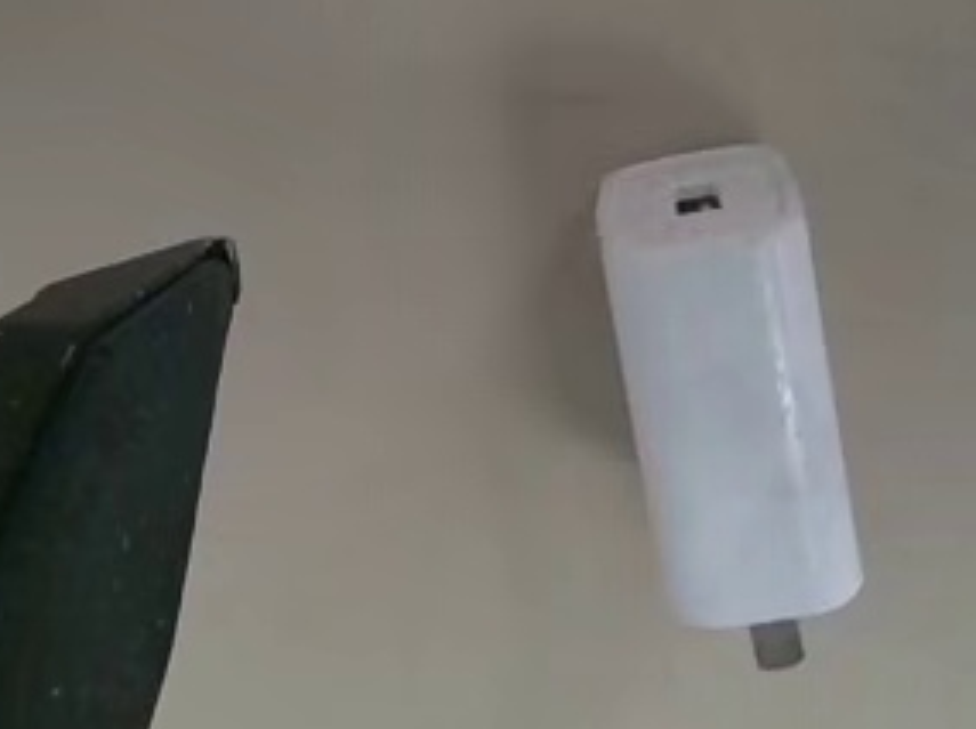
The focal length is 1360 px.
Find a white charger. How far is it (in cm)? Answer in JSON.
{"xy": [727, 426], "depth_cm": 14.3}
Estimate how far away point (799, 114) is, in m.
0.163
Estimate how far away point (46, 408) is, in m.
0.070
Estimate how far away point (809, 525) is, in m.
0.146
